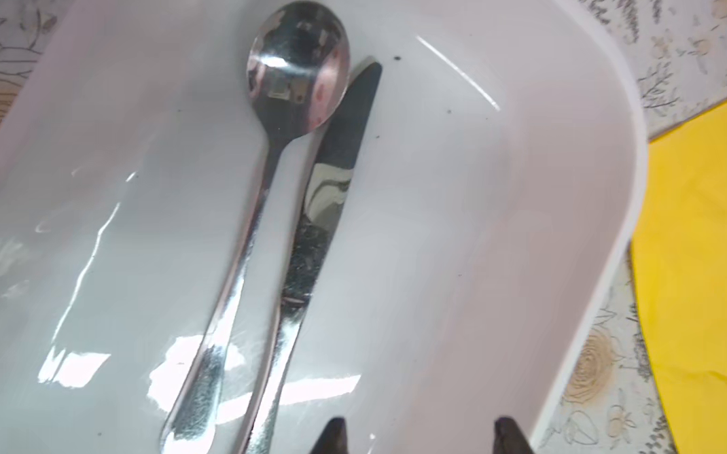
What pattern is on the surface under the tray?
floral line drawings
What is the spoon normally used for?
eating or stirring food
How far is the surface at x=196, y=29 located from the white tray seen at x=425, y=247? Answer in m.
0.12
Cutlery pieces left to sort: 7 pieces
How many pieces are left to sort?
7 pieces
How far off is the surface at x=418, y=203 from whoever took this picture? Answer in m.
0.19
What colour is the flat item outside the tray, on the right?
It is yellow.
